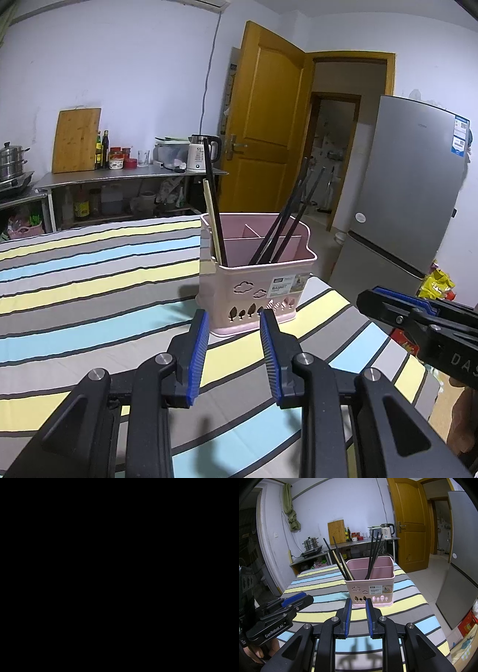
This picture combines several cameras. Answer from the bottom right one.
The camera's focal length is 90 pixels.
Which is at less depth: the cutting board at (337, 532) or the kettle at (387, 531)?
the kettle
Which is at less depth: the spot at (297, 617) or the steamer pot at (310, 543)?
the spot at (297, 617)
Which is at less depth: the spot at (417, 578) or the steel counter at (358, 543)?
the steel counter at (358, 543)
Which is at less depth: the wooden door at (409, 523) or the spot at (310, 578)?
the spot at (310, 578)
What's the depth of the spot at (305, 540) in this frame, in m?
1.536 metres
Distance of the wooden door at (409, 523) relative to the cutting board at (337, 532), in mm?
1294 millimetres
